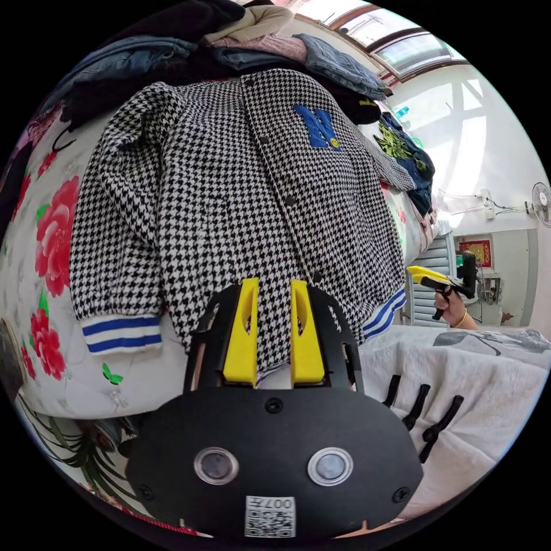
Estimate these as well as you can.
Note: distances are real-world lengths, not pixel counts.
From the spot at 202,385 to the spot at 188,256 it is 14.3 centimetres.
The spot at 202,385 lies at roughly 5.5 centimetres from the camera.
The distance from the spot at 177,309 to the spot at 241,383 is 13.0 centimetres.
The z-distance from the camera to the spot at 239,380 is 6.0 centimetres.
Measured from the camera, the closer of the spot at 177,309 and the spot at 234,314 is the spot at 234,314.
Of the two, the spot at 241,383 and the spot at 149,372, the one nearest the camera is the spot at 241,383.
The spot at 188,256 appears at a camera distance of 16.1 centimetres.
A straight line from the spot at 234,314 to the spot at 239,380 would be 3.8 centimetres long.
